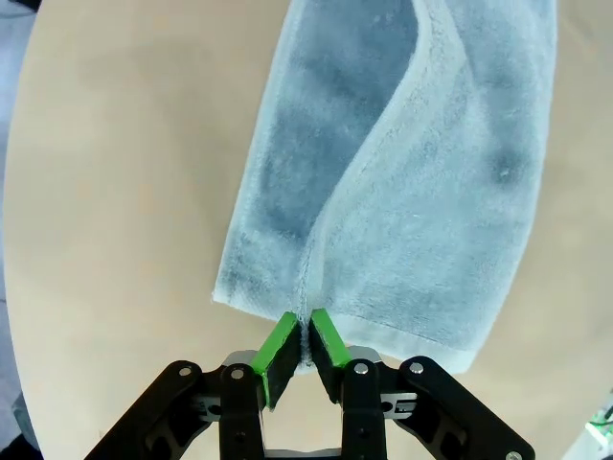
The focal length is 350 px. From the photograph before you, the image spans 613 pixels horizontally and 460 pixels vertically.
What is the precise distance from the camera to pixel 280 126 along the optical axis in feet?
0.58

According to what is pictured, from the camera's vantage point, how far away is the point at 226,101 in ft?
0.57

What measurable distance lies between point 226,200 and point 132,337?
0.12 m

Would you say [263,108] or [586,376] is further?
[586,376]

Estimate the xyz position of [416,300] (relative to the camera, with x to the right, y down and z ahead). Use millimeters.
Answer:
(67, 38, 199)

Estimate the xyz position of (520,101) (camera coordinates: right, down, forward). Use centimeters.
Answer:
(12.9, -8.1, 16.9)

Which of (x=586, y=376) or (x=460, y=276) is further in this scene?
(x=586, y=376)

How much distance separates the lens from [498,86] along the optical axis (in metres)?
0.17

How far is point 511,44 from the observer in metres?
0.16

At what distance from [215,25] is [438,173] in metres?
0.15

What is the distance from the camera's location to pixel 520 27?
15.9 cm

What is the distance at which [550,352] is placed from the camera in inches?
8.74

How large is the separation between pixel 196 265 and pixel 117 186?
0.225 ft

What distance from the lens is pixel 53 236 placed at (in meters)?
0.19

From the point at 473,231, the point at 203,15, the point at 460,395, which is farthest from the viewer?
the point at 473,231

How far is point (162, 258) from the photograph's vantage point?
0.647 feet

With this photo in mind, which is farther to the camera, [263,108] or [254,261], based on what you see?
[254,261]

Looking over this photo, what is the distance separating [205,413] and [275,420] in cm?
15.0

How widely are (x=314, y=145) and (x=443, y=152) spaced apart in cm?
7.1

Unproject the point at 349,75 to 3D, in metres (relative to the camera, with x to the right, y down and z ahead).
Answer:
(0.023, -0.085, 0.170)

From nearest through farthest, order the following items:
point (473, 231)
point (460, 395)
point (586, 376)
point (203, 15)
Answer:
point (460, 395) < point (203, 15) < point (473, 231) < point (586, 376)

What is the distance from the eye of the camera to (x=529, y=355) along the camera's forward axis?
221mm

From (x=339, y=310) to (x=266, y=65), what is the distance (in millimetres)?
143
